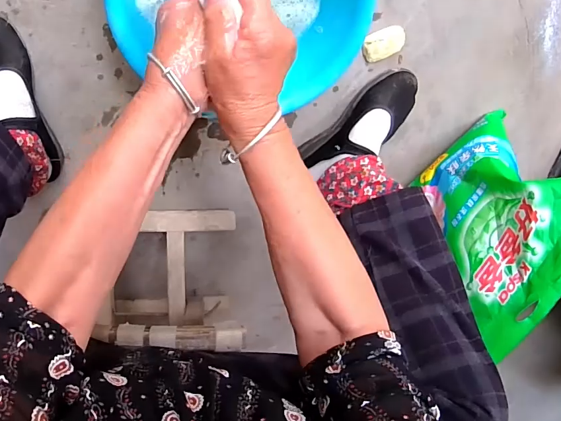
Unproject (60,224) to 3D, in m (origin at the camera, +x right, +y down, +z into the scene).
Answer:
(-0.143, 0.013, 0.243)

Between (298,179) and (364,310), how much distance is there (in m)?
0.120

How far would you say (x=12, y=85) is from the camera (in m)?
0.362

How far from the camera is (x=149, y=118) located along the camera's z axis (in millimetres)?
267

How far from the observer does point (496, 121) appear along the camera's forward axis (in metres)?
0.610

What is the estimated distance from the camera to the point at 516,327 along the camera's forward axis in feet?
1.533

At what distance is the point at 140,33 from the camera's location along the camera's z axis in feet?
1.113

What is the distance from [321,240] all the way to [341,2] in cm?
24.3

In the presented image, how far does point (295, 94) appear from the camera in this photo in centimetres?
41.2

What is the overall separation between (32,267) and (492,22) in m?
0.655

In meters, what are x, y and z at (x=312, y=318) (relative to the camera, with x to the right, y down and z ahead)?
(0.029, 0.089, 0.330)

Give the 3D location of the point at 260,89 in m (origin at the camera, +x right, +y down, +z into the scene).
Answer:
(-0.013, -0.086, 0.285)

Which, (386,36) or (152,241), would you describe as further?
(152,241)

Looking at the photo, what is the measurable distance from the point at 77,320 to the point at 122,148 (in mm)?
131

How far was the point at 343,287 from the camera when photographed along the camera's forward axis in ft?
1.043

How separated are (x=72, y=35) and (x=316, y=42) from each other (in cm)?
28.0

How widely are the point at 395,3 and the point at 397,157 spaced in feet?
0.799

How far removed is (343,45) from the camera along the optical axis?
1.290 feet

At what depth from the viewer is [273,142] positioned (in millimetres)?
303

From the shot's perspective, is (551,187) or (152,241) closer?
(551,187)
